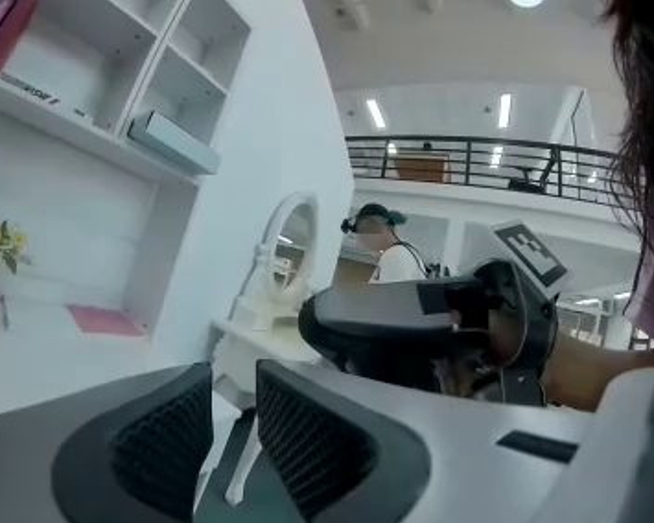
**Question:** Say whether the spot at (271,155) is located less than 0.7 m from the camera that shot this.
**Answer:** No

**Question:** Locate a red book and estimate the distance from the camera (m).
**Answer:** (0,34), 0.20 m

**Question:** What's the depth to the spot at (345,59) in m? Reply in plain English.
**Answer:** Its depth is about 4.99 m.

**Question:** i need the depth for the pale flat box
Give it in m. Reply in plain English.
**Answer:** Estimated at 0.57 m.

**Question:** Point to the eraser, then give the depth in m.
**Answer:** I can't see the eraser here.

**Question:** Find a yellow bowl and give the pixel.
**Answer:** I don't see the yellow bowl anywhere in the frame.

